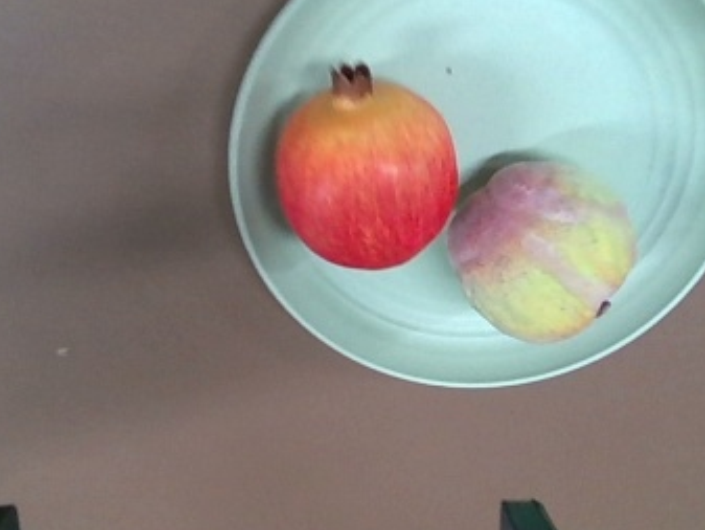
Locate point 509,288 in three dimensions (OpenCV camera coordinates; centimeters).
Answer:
(6.3, 0.9, 33.4)

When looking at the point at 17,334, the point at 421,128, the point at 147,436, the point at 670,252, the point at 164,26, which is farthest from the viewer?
the point at 147,436

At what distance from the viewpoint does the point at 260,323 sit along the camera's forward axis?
0.422m

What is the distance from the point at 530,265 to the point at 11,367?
0.935 ft

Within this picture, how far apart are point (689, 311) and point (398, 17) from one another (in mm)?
210

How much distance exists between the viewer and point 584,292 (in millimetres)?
331

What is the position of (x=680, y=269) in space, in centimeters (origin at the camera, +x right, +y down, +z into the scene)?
(15.1, 0.2, 38.0)

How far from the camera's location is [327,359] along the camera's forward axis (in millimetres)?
433

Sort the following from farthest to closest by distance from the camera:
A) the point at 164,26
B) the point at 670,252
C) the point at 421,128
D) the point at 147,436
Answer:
the point at 147,436 → the point at 670,252 → the point at 164,26 → the point at 421,128

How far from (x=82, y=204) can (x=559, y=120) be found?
9.04 inches

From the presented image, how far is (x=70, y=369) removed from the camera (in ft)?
1.435

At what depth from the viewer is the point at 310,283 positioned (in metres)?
0.399

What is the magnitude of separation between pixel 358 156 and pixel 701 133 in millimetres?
160

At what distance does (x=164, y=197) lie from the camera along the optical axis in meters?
0.389

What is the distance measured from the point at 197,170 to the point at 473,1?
0.148 meters

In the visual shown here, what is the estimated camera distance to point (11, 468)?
18.57 inches

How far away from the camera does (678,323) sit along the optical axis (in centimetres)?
42.0

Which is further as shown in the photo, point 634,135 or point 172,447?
point 172,447

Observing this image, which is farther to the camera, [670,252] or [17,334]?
[17,334]

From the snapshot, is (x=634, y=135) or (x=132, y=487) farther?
(x=132, y=487)

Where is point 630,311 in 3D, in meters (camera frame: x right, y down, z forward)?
(0.132, 0.022, 0.394)

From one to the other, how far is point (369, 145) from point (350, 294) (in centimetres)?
11.5

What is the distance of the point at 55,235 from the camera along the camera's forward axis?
39.8cm
